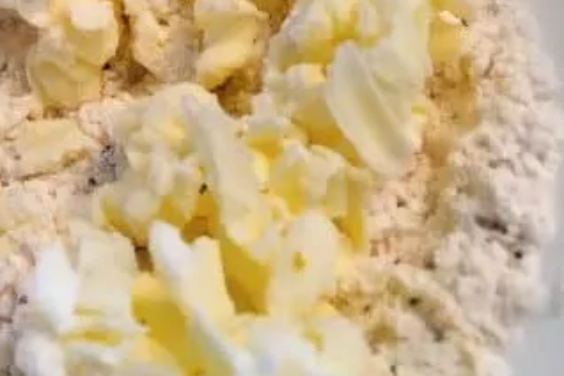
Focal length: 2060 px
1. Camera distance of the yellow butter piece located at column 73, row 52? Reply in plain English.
Depth: 28.2 cm.
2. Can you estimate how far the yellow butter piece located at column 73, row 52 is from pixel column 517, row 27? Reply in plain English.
Straight line: 5.9 cm.
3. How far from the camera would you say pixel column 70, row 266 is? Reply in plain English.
24.3 cm or so.
